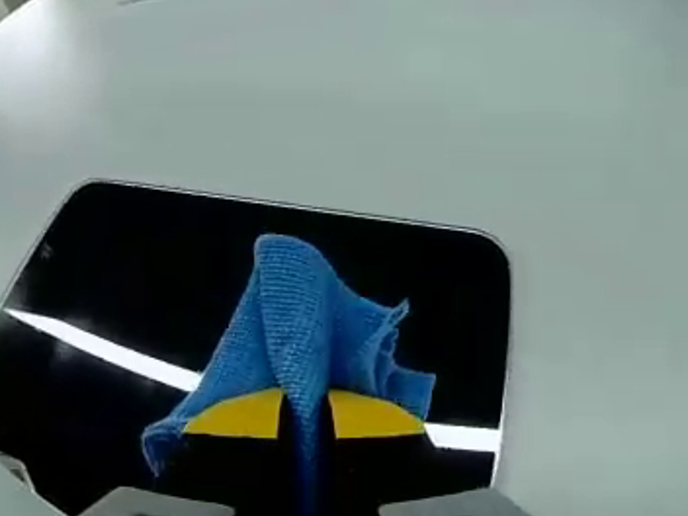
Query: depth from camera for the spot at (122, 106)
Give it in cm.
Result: Roughly 25.7 cm.
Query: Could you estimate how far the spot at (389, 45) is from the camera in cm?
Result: Roughly 27.7 cm.
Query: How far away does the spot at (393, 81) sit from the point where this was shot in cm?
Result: Roughly 24.8 cm.
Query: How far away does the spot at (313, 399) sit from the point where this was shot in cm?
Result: Roughly 10.5 cm.
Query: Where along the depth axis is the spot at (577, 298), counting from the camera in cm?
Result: Roughly 15.7 cm.
